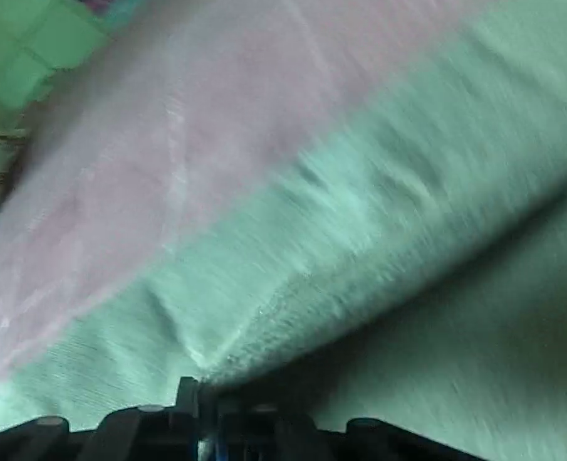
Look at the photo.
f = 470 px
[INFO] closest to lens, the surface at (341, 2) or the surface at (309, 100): The surface at (309, 100).
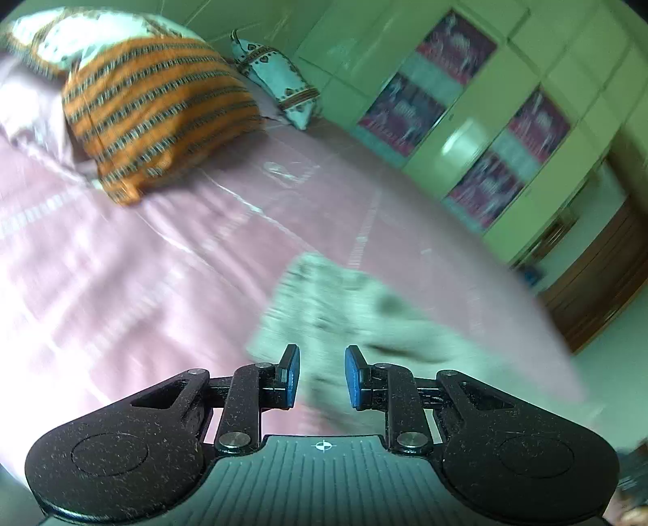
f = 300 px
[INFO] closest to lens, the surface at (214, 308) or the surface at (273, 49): The surface at (214, 308).
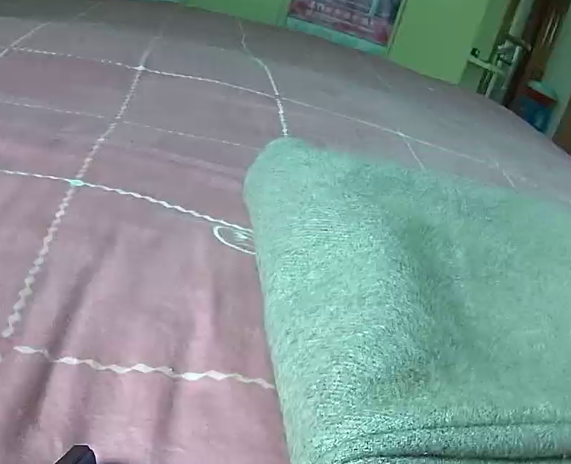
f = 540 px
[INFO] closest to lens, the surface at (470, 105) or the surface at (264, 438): The surface at (264, 438).
